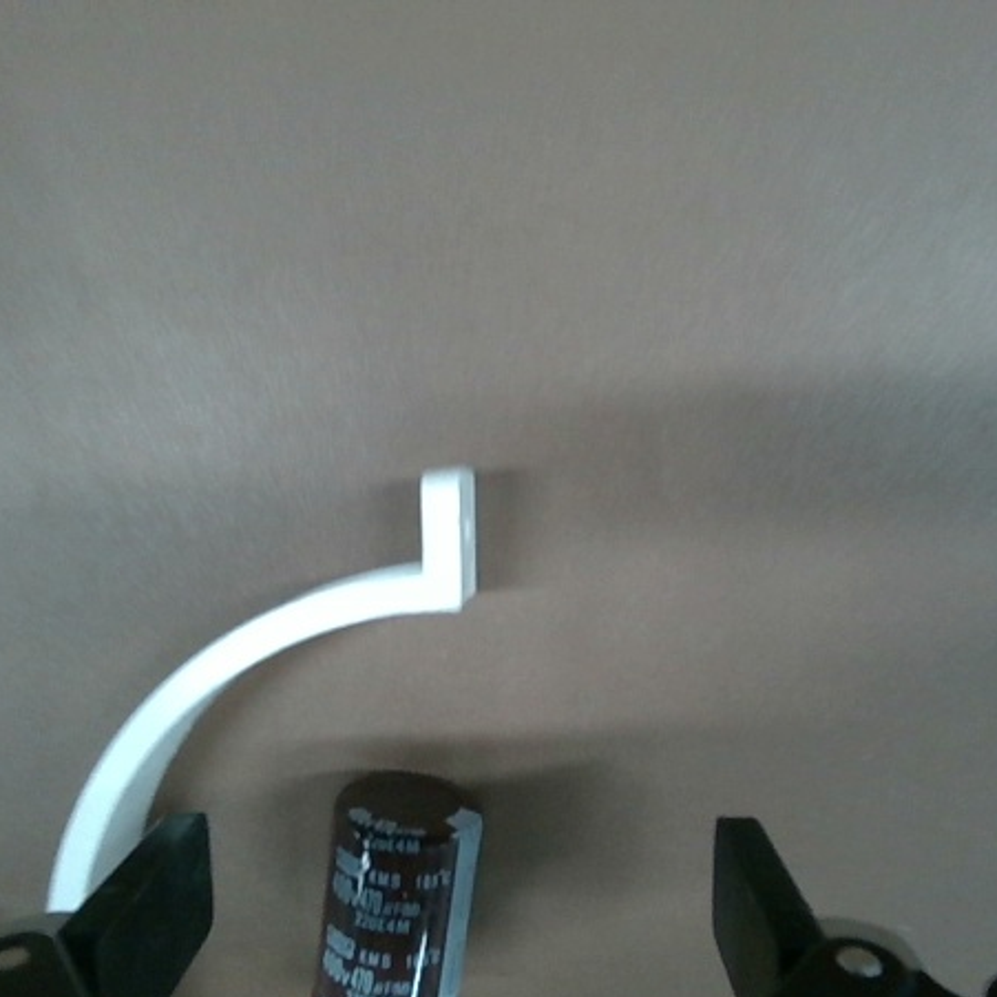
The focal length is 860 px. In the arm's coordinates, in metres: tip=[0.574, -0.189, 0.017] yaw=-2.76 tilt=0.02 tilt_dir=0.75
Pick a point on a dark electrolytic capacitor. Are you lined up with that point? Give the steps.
Dark electrolytic capacitor: pixel (396, 907)
Going straight down, the gripper lands at: (461, 863)
Offset right in the image: about -0.012 m
Offset up in the image: about -0.007 m
Image right, in the arm's axes = (cos(yaw), sin(yaw)) = (cos(-2.76), sin(-2.76)) = (-0.928, -0.372)
Image up, in the arm's axes = (-sin(yaw), cos(yaw)) = (0.372, -0.928)
Move = offset right * image right + offset up * image up = -0.012 * (-0.928, -0.372) + (-0.007) * (0.372, -0.928) = (0.009, 0.011) m
Target = tip + move = (0.574, -0.189) + (0.009, 0.011) = (0.583, -0.178) m
Length of the move = sqrt(0.009^2 + 0.011^2) = 0.014 m
Lined up (within 0.02 m)? 0.014 < 0.02, so yes
